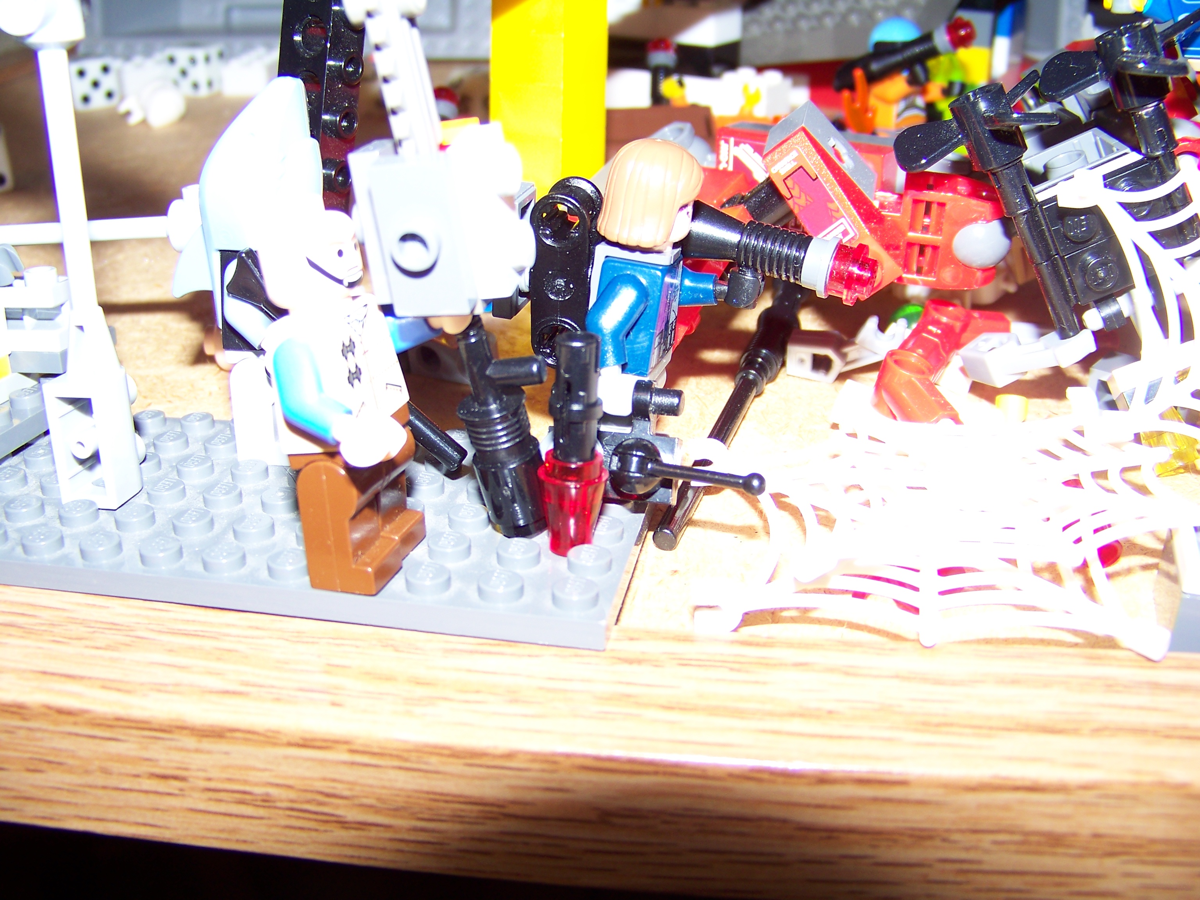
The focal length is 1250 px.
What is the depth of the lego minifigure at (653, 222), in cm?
15.2
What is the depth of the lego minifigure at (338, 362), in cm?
13.0
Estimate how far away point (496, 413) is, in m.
0.136
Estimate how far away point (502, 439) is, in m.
0.136
